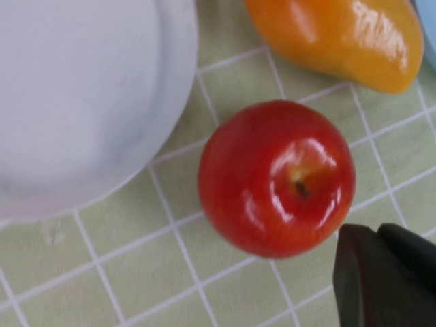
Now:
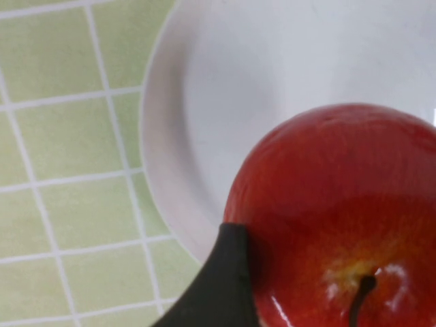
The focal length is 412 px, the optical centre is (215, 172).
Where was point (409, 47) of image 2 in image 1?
out of view
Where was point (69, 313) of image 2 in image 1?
out of view
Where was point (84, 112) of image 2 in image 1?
out of view
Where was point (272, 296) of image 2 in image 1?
on the gripper
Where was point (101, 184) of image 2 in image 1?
out of view
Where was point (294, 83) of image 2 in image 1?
out of view
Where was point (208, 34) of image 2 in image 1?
out of view
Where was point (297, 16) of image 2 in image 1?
out of view
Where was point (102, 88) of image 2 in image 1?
out of view
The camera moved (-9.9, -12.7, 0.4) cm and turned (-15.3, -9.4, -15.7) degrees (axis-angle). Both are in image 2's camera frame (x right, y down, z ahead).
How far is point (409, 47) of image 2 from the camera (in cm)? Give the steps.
Match in image 1: out of view, so can't triangulate
Depth ≈ 19.4 cm
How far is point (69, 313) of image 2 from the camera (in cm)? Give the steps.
Match in image 1: out of view, so can't triangulate
Depth ≈ 23.6 cm
